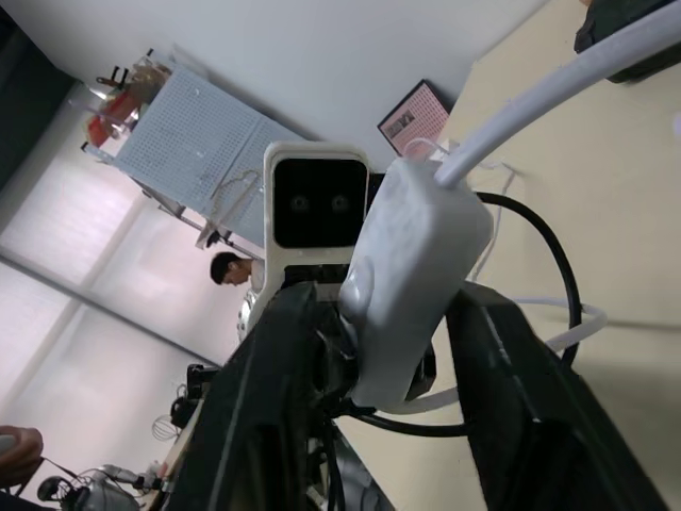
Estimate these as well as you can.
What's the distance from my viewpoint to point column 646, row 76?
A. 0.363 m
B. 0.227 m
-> A
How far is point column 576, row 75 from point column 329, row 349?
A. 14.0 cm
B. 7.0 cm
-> B
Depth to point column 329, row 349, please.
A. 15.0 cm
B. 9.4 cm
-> B
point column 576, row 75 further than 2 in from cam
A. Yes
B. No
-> A
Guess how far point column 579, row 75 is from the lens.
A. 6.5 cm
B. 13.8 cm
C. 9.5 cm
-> A
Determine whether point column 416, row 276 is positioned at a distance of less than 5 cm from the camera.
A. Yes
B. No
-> B
